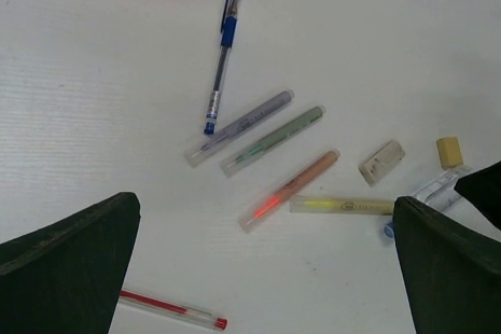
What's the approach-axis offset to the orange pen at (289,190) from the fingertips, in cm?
Approximately 12.6 cm.

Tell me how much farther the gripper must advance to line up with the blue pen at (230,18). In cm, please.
About 25.6 cm along the axis.

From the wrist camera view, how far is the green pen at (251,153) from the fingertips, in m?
That's about 0.215 m.

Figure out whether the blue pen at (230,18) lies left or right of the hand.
Hmm, left.

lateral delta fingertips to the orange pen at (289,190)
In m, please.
Estimate: 0.014 m to the right.

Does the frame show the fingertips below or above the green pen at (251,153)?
In the frame, the fingertips are below the green pen at (251,153).

